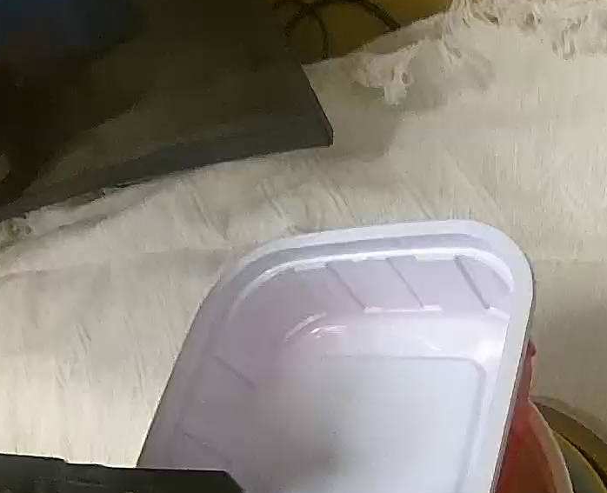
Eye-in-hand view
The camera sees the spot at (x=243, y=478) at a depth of 18.6 cm.
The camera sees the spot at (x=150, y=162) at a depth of 49.8 cm.
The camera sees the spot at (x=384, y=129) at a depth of 44.1 cm.
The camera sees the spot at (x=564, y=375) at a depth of 31.5 cm.
